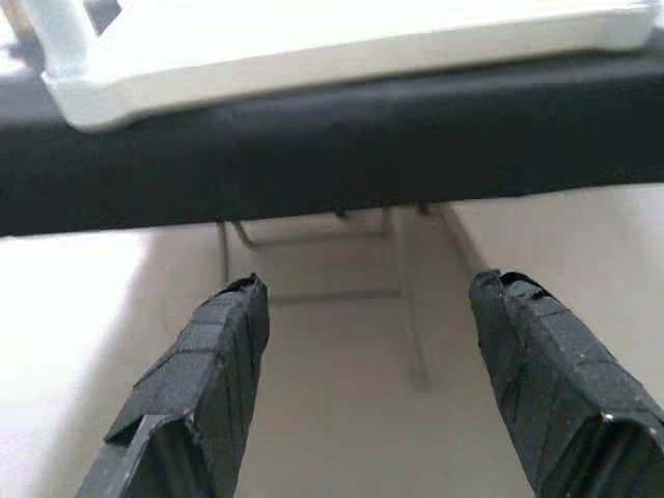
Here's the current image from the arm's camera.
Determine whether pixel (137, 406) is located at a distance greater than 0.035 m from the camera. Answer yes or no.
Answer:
Yes
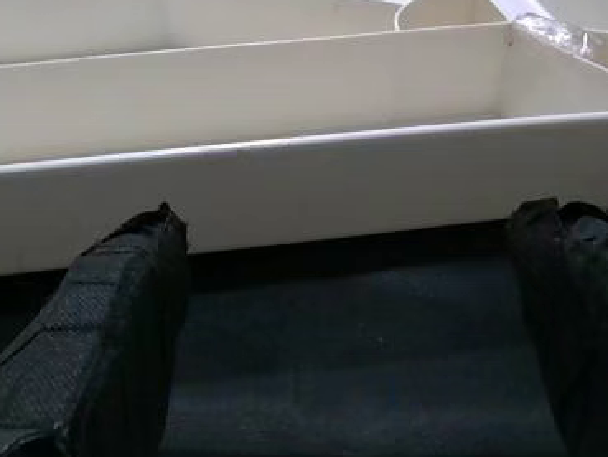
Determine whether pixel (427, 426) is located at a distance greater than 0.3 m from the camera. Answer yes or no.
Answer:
No
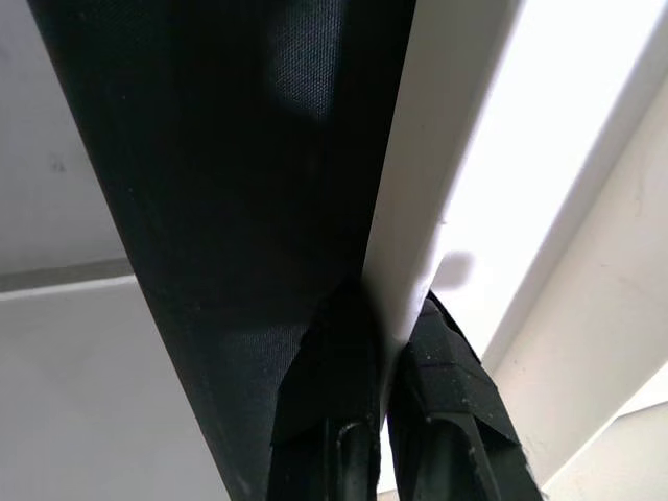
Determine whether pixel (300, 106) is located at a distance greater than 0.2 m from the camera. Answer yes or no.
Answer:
No
